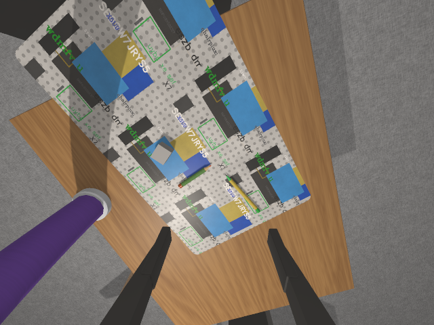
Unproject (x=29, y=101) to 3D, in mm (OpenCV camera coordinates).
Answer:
(-1217, -394, 1071)

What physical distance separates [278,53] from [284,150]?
0.205m

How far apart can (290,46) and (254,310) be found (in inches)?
32.12

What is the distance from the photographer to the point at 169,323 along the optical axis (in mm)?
1876

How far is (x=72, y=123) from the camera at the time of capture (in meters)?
0.373

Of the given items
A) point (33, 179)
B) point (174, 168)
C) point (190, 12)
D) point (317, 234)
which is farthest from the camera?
point (33, 179)

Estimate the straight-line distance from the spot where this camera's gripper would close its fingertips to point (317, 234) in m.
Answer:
0.499

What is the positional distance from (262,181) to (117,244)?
18.23 inches

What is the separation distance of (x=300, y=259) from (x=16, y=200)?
2.026 meters

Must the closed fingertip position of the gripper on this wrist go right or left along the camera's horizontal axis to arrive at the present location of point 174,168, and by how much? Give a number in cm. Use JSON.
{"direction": "left", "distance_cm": 10.7}

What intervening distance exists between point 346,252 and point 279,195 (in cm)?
30.8

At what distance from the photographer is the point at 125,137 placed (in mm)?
384

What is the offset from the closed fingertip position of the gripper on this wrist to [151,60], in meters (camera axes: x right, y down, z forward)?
(-0.132, -0.255, 0.218)

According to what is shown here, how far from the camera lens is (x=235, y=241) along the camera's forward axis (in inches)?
19.33

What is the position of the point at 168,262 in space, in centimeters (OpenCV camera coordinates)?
(-15.2, 31.4, 51.8)

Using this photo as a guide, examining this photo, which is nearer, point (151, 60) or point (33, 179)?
point (151, 60)

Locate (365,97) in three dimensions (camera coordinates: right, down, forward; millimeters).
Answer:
(965, -426, 1075)

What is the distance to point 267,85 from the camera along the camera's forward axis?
349 millimetres

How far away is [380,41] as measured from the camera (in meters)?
0.972

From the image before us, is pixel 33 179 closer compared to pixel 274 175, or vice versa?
pixel 274 175

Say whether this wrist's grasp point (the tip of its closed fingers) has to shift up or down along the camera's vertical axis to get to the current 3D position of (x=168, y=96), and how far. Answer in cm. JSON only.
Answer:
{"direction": "up", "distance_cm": 19.3}

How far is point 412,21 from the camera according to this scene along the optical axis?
941mm

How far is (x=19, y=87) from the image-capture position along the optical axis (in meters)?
1.043

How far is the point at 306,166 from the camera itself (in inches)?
16.19

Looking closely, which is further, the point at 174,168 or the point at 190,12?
the point at 174,168

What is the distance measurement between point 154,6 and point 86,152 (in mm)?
342

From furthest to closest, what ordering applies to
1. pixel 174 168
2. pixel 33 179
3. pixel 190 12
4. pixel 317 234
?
pixel 33 179 → pixel 317 234 → pixel 174 168 → pixel 190 12
